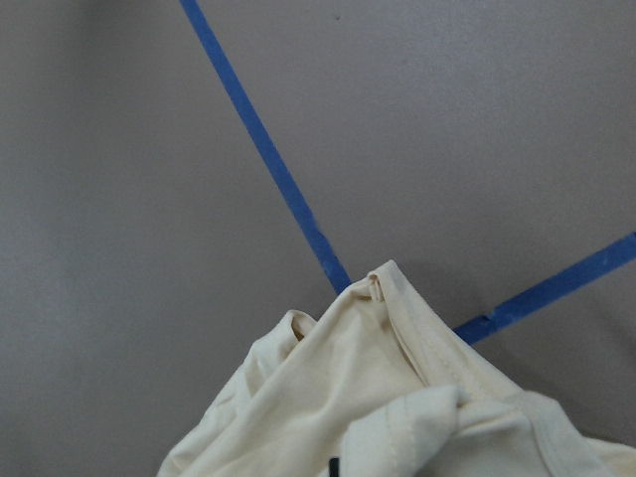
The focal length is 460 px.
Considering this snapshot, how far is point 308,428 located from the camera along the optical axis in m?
0.222

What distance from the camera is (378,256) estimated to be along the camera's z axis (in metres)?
0.237

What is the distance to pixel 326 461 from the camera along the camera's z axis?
0.216 m

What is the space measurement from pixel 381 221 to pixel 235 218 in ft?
0.283

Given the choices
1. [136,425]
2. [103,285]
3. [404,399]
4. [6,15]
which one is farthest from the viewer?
[6,15]

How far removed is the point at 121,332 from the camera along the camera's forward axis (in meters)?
0.282

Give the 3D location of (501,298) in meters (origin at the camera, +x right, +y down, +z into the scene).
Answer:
(0.085, 0.029, 0.214)

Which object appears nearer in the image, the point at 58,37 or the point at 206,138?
the point at 206,138

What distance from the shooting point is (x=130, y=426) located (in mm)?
270

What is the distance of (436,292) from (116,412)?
0.201 m

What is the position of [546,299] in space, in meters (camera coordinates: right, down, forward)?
(0.103, 0.028, 0.208)

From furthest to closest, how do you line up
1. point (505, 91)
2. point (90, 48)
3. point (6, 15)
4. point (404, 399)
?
point (6, 15) > point (90, 48) > point (505, 91) > point (404, 399)

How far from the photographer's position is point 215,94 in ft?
0.939

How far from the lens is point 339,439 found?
215 millimetres

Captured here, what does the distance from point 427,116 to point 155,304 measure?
0.625ft

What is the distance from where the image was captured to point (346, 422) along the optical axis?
21.5 cm

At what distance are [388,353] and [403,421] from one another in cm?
7.2

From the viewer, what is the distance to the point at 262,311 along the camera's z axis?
255 mm

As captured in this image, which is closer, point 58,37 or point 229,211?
point 229,211

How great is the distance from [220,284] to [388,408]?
0.140 metres

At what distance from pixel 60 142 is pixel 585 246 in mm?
333

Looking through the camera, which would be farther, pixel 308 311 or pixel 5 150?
pixel 5 150

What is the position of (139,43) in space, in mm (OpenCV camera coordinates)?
(-123, -132, 313)
